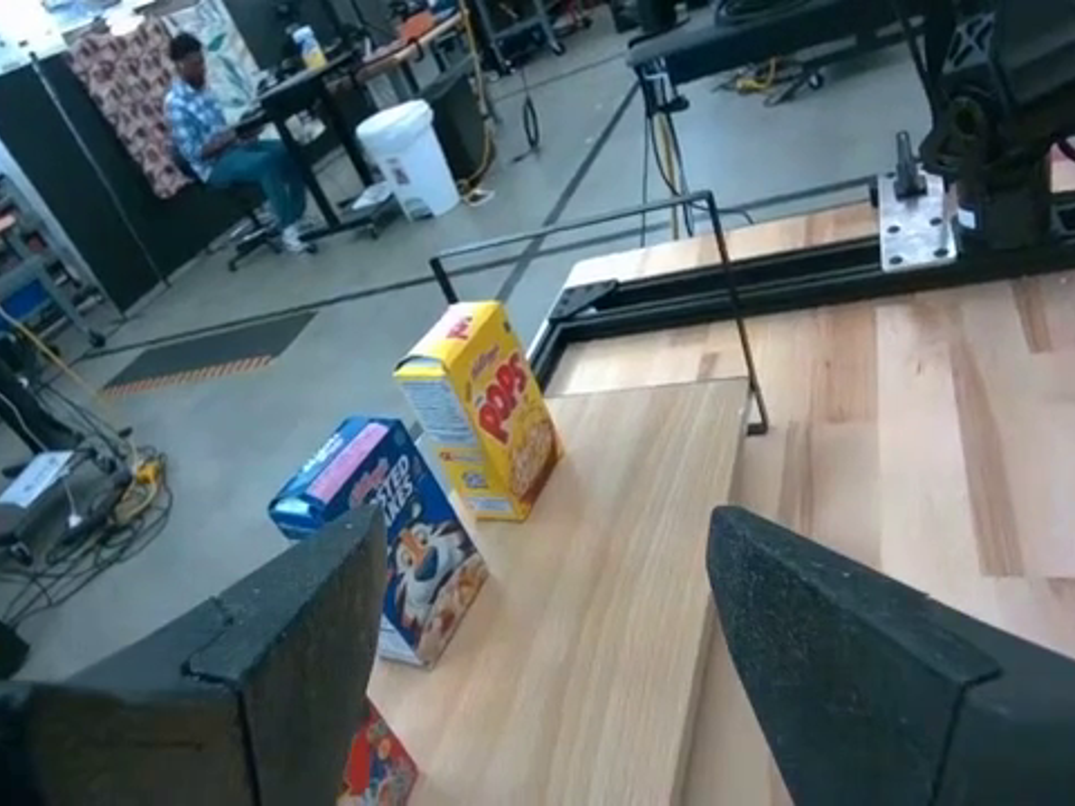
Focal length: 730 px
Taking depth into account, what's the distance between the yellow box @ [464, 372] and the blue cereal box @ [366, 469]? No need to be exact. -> 9 centimeters
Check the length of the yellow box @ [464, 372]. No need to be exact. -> 13 centimeters
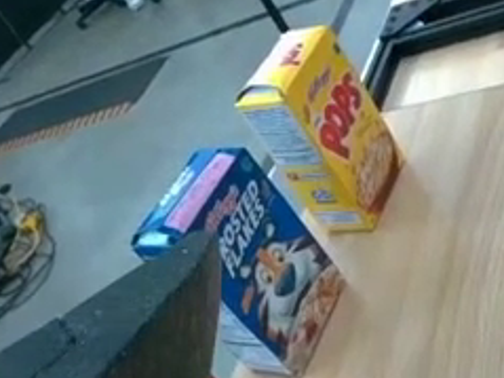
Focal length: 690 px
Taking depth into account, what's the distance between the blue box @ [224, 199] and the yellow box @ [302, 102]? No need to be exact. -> 8 centimeters
